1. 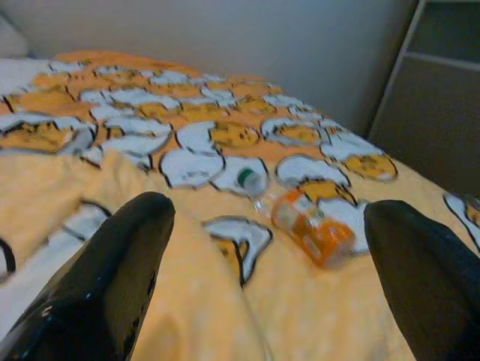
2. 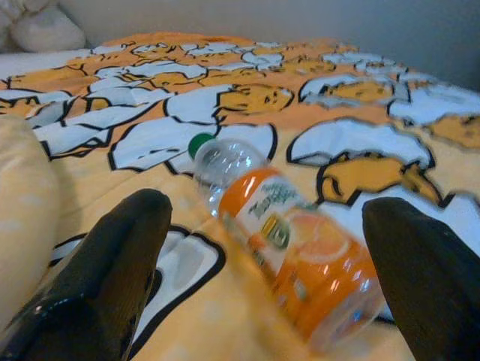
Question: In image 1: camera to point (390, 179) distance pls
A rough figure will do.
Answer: 58 centimetres

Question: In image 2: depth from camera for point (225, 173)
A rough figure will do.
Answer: 22 centimetres

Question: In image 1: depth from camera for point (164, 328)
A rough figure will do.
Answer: 21 centimetres

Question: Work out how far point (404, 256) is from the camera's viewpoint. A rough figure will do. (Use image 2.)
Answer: 8 centimetres

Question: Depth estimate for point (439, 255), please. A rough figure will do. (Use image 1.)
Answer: 7 centimetres

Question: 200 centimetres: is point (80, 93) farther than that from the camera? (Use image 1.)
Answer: no

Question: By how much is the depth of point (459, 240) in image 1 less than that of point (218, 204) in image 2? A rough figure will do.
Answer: 14 centimetres

